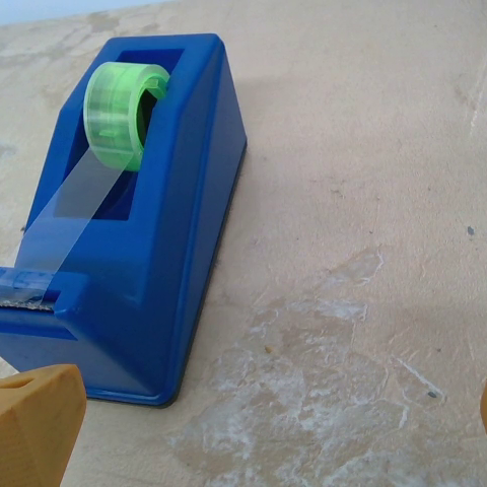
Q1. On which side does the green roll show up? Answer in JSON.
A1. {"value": "left"}

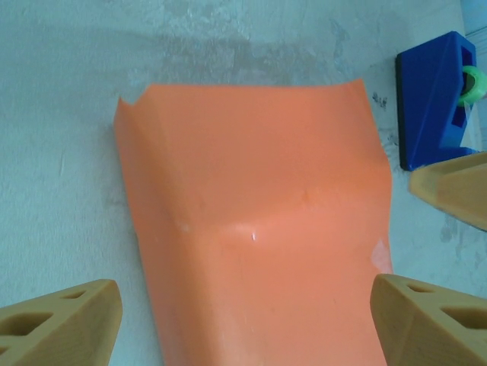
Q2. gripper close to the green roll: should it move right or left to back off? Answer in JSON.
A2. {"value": "left"}

